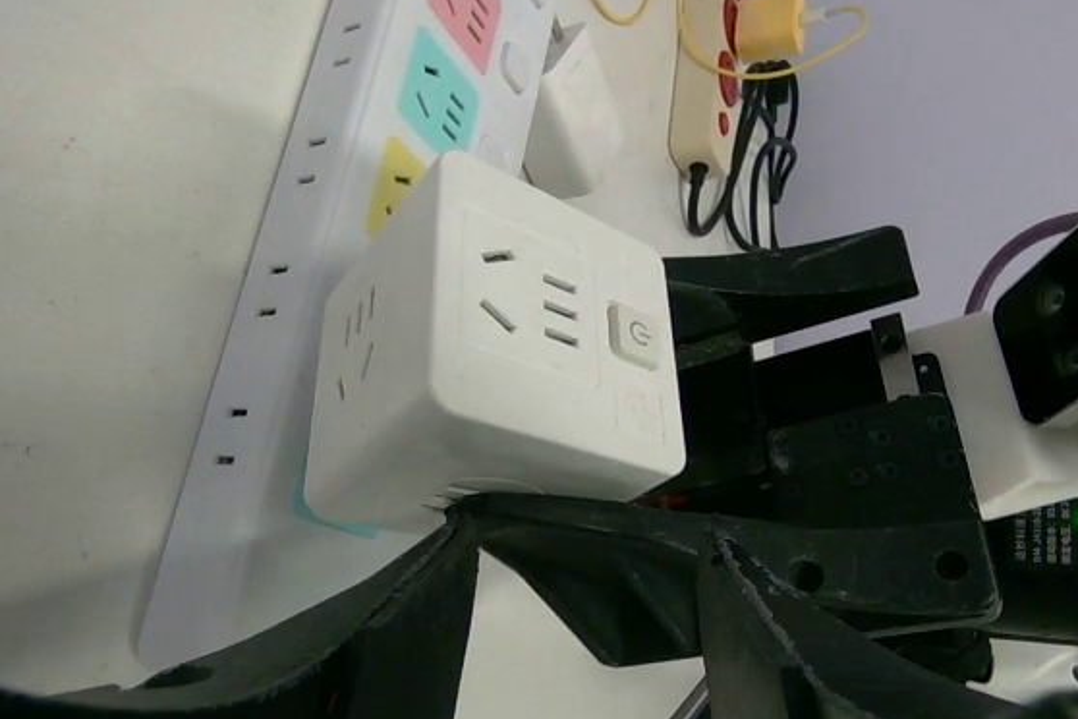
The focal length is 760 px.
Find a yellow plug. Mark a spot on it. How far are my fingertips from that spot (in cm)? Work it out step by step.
Where the fingertips would meet: pixel (585, 541), depth ≈ 14.9 cm
Yellow plug: pixel (769, 31), depth ≈ 51.2 cm
Forward = object depth - fingertip depth = 51.2 - 14.9 = 36.3 cm
Right of the fingertips ≈ 11.1 cm
Down from the fingertips ≈ -30.4 cm
Total distance = √(forward² + right² + down²) = √(36.3² + 11.1² + (-30.4)²) = 48.6 cm
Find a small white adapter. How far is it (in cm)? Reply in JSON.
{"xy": [495, 358], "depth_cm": 13.3}
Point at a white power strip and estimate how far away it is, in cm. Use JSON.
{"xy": [427, 68], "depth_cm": 24.1}
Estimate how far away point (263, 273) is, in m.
0.210
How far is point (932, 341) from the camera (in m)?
0.221
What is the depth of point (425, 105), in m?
0.240
